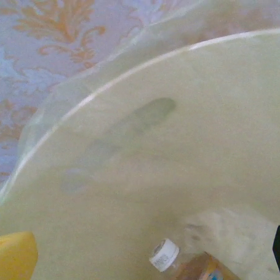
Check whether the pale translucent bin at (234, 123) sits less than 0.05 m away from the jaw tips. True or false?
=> False.
